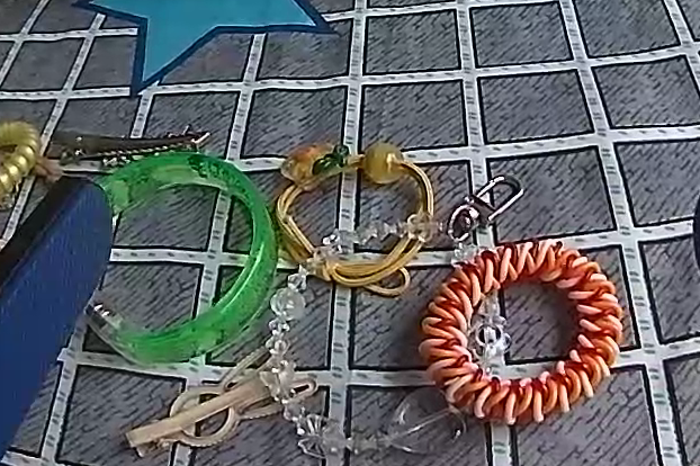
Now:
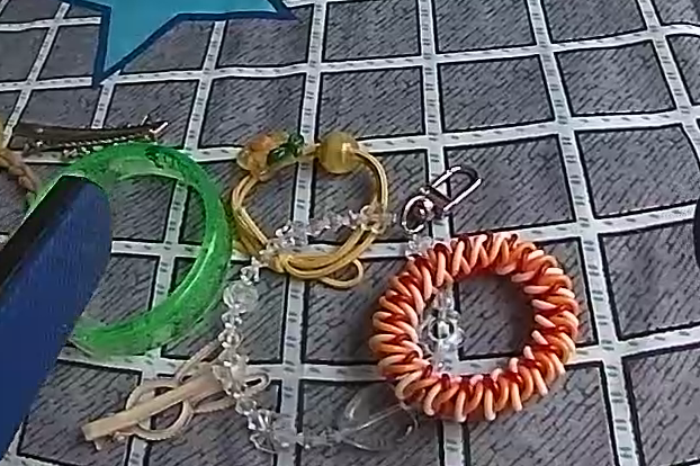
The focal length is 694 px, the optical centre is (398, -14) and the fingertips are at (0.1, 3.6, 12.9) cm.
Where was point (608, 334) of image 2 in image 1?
[649, 338]
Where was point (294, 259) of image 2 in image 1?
[341, 267]
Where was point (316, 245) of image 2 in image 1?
[363, 254]
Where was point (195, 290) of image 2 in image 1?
[242, 298]
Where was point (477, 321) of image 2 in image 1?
[523, 326]
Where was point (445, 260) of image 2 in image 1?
[493, 267]
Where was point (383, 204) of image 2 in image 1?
[429, 213]
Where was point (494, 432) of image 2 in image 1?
[541, 434]
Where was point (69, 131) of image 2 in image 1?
[108, 140]
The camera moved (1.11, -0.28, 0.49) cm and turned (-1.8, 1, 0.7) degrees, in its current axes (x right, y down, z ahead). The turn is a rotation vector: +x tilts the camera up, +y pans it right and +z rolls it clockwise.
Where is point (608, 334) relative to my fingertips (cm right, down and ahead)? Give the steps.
Match in image 1: (649, 338)
Lens distortion: too large to triangulate
Estimated depth ≈ 16.4 cm
Right of the camera ≈ 5.7 cm
Down from the camera ≈ 9.4 cm
Offset = (right, down, depth) - fingertips = (5.7, 9.4, 16.4) - (0.1, 3.6, 12.9) = (5.6, 5.8, 3.5) cm
Would the fingertips close on that exact spot? no
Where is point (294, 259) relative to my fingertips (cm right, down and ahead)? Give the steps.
Match in image 1: (341, 267)
Lens distortion: too large to triangulate
Estimated depth ≈ 18.9 cm
Right of the camera ≈ -3.0 cm
Down from the camera ≈ 7.9 cm
Offset = (right, down, depth) - fingertips = (-3.0, 7.9, 18.9) - (0.1, 3.6, 12.9) = (-3.1, 4.3, 6.0) cm
Would the fingertips close on that exact spot? no
